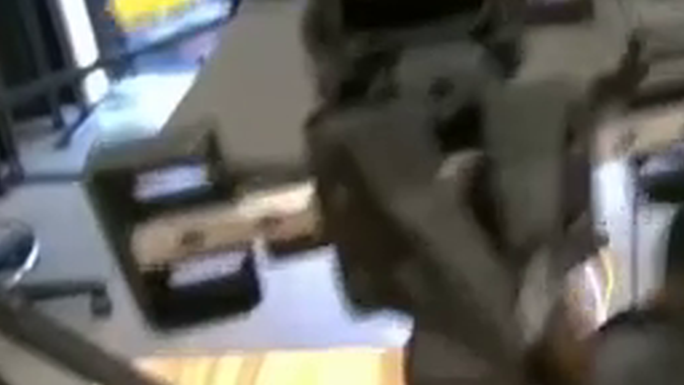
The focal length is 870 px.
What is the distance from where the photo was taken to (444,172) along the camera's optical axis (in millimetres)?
191

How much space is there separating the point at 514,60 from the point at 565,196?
0.047m

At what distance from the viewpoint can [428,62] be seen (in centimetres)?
20.7

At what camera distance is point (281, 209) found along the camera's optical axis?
0.234m

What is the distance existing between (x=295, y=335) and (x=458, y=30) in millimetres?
1902

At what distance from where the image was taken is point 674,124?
0.740 feet

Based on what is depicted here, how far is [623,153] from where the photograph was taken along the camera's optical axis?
223mm

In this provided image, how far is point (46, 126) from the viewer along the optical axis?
3.201m

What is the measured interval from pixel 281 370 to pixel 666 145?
25.39 inches

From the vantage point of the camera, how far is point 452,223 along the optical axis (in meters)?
0.184

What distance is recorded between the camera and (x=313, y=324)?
2107mm

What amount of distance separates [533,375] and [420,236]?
0.039 metres

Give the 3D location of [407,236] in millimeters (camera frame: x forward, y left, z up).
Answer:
(190, -15, -10)

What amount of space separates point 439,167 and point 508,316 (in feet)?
0.129

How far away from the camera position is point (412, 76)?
0.667ft

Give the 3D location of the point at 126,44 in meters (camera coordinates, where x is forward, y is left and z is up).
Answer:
(3.301, 0.750, 0.520)

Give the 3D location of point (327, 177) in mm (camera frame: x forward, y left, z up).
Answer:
(207, 3, 3)
